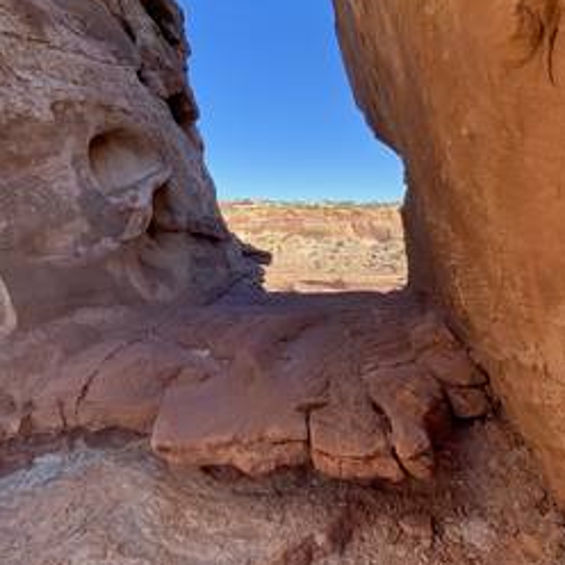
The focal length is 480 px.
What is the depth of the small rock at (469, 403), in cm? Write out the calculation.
Opposite edges: (449, 403), (491, 403)
True size ≈ 23.7 cm
Apparent size = 491 − 449 = 42 px
Distance = focal length × true size ÷ apparent size = 480 × 23.7 ÷ 42 = 270.9 cm
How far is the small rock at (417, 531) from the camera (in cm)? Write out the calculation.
Opposite edges: (399, 529), (435, 529)
True size ≈ 17.8 cm
Apparent size = 435 − 399 = 36 px
Distance = focal length × true size ÷ apparent size = 480 × 17.8 ÷ 36 = 237.3 cm
